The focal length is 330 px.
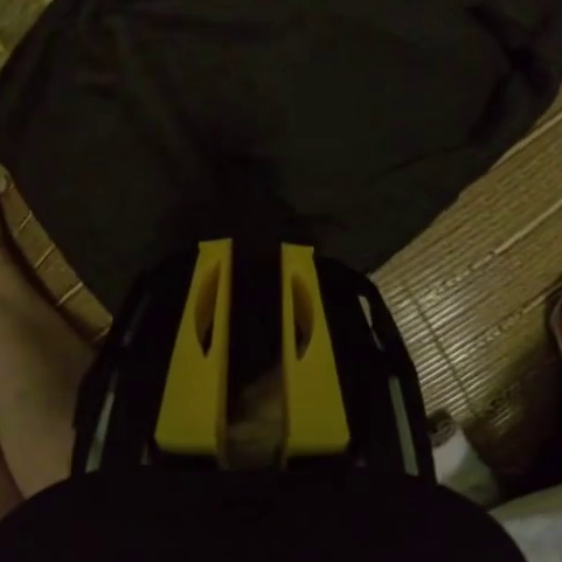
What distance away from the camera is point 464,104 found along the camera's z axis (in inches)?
7.63

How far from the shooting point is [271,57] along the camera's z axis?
211 mm

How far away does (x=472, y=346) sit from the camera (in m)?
0.216

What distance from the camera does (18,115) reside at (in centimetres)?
25.7

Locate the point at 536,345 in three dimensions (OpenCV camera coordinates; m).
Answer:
(0.197, 0.052, 0.207)

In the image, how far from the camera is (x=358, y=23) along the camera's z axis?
0.647ft

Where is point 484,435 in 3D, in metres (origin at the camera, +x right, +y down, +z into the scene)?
(0.165, 0.126, 0.221)

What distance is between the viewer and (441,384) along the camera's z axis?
0.223 m

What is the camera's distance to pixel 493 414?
0.218 meters

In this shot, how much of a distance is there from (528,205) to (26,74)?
495 mm

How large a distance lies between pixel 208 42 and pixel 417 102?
0.172 metres

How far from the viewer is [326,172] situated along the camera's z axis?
216 mm

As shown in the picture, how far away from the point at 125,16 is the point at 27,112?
5.95 inches

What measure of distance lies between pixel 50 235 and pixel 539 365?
1.480ft

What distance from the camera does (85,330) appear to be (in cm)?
28.3

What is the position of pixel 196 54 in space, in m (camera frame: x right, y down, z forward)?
(-0.067, -0.184, 0.221)

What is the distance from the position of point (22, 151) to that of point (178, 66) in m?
0.203

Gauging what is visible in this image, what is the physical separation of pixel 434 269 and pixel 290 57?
186mm
